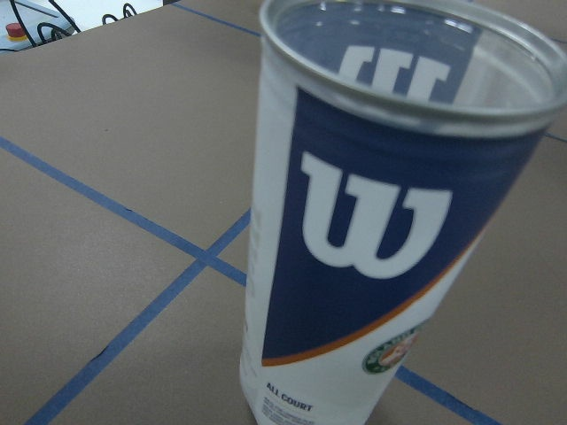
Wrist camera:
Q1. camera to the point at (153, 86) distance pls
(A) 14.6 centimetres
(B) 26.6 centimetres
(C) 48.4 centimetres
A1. (C)

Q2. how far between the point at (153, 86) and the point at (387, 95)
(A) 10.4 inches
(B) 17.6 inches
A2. (B)

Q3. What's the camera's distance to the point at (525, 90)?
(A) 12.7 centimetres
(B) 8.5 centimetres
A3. (A)

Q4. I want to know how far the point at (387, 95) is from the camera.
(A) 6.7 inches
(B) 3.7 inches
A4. (B)

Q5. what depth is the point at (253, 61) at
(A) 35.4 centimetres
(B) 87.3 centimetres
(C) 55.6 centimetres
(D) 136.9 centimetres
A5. (C)

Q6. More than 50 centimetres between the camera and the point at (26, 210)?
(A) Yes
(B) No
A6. (B)

